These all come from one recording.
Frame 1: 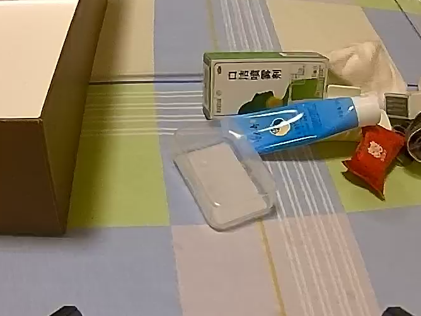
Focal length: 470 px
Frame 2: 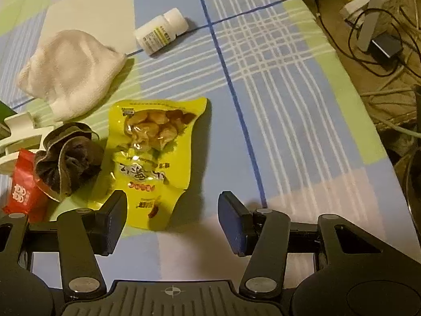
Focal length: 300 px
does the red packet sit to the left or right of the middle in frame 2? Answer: left
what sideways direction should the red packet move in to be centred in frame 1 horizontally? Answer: left
